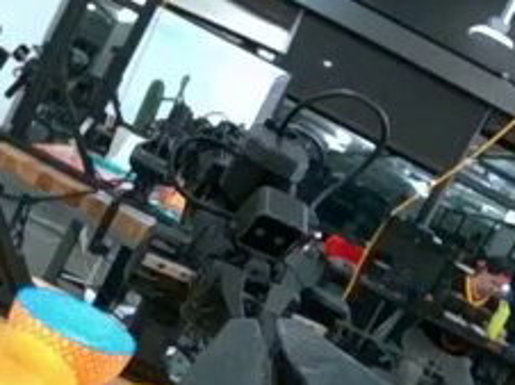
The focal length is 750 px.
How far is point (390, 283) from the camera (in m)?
4.595
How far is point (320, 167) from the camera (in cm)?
67.9
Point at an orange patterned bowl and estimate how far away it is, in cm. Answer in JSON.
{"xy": [55, 317], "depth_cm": 66.2}
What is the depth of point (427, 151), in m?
4.504
